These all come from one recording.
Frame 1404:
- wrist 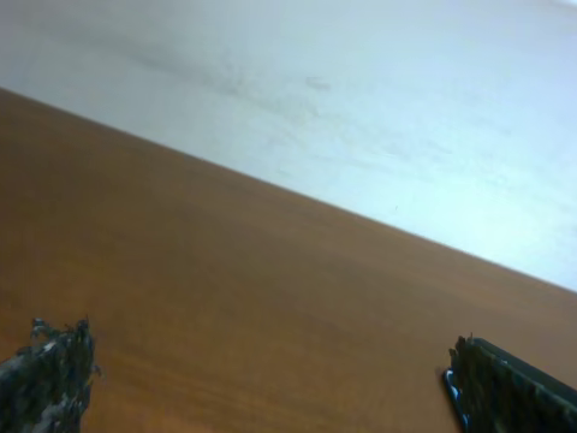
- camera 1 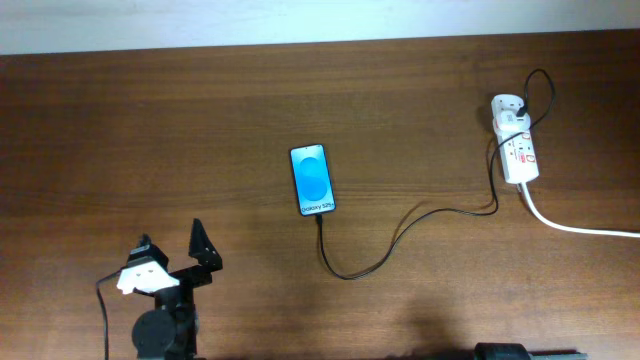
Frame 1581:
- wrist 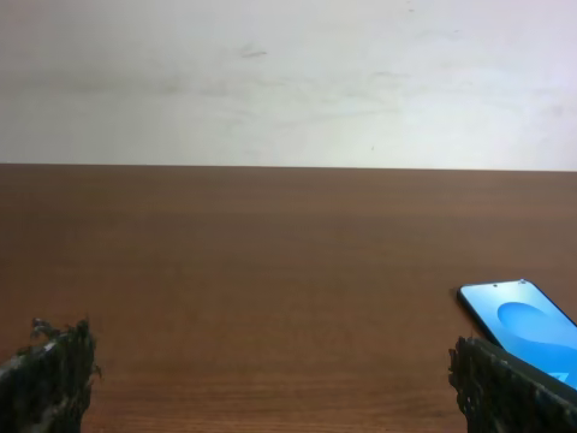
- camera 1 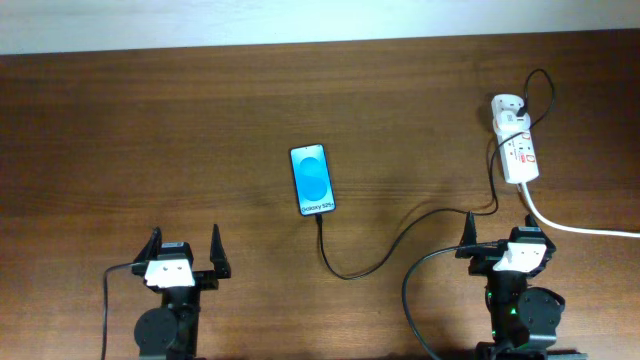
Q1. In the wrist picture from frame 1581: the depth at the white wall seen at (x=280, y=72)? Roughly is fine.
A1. 56 centimeters

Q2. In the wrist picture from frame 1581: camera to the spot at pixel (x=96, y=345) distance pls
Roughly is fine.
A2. 31 centimeters

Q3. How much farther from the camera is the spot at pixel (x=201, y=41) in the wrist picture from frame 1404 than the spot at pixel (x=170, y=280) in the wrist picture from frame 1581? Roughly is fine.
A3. 18 centimeters

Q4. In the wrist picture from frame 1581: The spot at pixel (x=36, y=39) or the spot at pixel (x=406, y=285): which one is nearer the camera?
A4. the spot at pixel (x=406, y=285)

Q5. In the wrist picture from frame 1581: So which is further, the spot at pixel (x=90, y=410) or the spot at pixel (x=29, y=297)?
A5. the spot at pixel (x=29, y=297)

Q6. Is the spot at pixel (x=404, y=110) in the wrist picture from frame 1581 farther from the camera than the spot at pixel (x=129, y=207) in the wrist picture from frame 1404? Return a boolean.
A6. true

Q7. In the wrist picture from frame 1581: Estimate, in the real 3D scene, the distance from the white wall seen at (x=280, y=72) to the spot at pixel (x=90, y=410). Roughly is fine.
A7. 47 centimeters

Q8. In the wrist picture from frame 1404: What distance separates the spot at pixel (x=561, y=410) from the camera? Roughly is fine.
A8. 6 centimeters

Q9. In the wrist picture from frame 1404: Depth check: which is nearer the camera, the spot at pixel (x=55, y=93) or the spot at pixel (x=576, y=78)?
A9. the spot at pixel (x=576, y=78)

